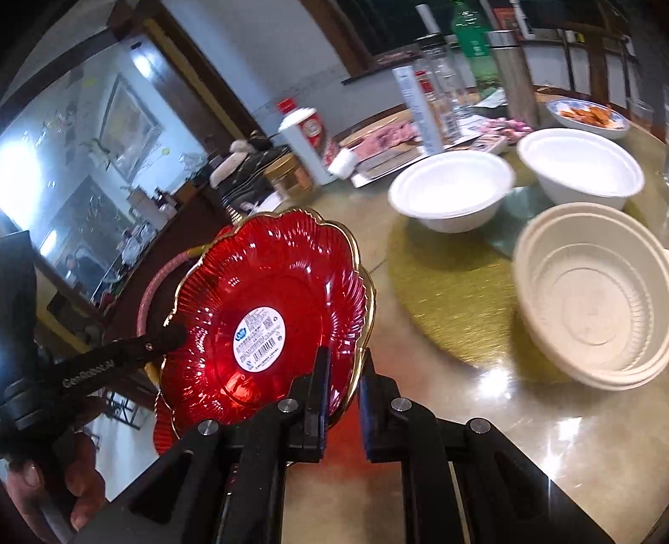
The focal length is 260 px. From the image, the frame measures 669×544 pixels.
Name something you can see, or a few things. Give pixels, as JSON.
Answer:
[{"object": "cream ribbed bowl", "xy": [597, 297]}]

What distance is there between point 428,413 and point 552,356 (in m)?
0.095

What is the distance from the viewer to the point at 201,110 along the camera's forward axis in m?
1.229

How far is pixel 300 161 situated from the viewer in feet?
1.552

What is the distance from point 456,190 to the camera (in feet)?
0.862

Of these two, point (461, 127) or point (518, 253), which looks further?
point (461, 127)

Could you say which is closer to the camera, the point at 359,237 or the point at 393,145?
the point at 359,237

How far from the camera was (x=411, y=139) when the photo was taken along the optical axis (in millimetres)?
451

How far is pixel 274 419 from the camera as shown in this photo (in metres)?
0.068

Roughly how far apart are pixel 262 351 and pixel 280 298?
3.6 cm

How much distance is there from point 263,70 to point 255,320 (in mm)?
1932

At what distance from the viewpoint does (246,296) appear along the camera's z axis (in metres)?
0.178

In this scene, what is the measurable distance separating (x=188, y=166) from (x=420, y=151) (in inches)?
52.00

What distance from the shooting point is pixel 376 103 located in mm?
1348

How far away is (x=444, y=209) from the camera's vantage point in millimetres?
258

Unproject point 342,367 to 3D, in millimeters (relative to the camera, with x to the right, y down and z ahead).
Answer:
(4, 44, 115)

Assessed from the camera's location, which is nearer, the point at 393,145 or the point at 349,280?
the point at 349,280

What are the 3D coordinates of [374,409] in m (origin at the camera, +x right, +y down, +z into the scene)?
(0.013, 0.043, 0.073)
